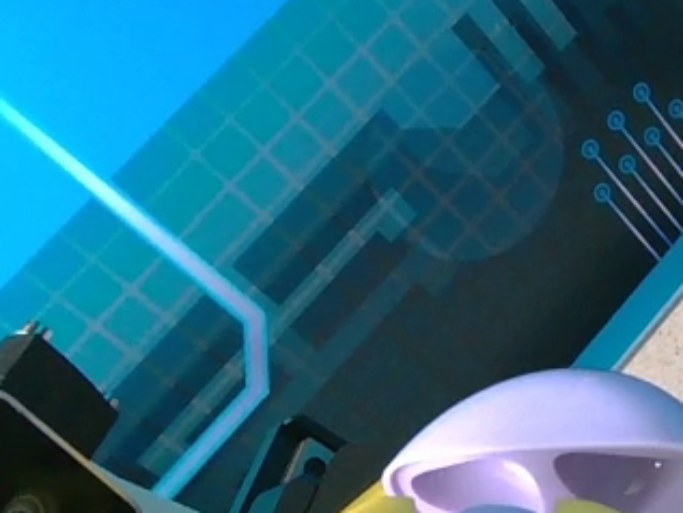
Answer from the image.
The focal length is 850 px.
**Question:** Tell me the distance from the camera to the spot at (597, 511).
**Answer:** Along the camera's viewing axis, the spot at (597, 511) is 85 millimetres out.

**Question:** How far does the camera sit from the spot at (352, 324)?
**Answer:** Seen from the camera, the spot at (352, 324) lies at a depth of 721 millimetres.

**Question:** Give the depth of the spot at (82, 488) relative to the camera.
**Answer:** The distance from the camera to the spot at (82, 488) is 145 millimetres.

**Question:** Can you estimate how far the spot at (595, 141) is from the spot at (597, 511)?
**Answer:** In the real scene, the spot at (597, 511) and the spot at (595, 141) are separated by 705 millimetres, point to point.

